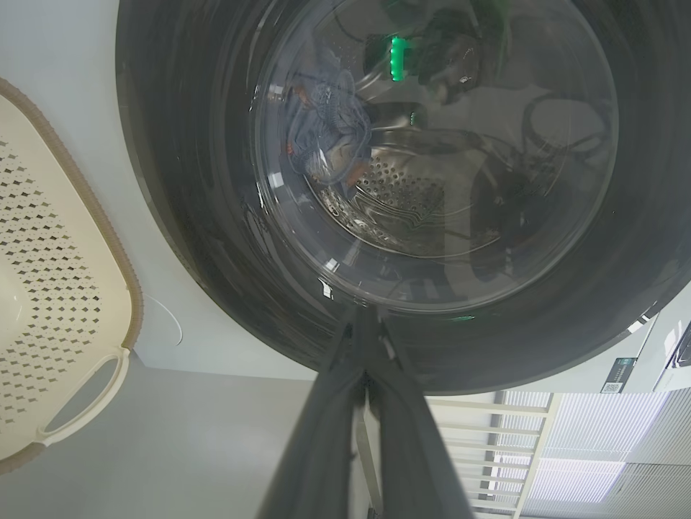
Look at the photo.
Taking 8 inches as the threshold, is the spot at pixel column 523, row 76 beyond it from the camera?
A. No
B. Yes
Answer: B. Yes
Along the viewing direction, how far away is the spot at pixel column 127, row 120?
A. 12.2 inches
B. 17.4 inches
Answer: A. 12.2 inches
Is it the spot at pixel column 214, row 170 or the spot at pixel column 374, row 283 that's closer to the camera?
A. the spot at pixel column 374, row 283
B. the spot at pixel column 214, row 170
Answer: B. the spot at pixel column 214, row 170
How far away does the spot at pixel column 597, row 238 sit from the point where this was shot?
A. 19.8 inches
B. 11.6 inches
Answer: B. 11.6 inches
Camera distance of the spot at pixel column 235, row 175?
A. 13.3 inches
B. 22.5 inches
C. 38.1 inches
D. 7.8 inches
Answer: A. 13.3 inches
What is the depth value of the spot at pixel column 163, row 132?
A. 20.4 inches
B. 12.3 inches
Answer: B. 12.3 inches
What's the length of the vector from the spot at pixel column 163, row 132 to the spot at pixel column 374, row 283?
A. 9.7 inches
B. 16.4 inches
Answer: A. 9.7 inches
